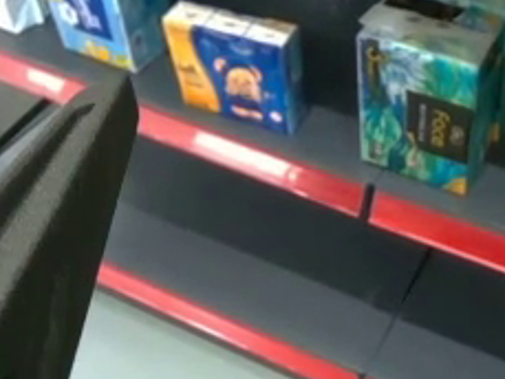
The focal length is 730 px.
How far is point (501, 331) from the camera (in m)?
1.054
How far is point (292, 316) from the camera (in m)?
1.073
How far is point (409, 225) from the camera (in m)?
0.793
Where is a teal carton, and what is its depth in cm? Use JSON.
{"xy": [431, 76], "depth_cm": 70.3}
